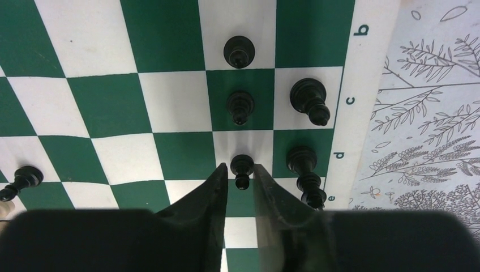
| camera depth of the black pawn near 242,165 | 15.4 cm |
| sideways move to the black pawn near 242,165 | right: 0.1 cm |
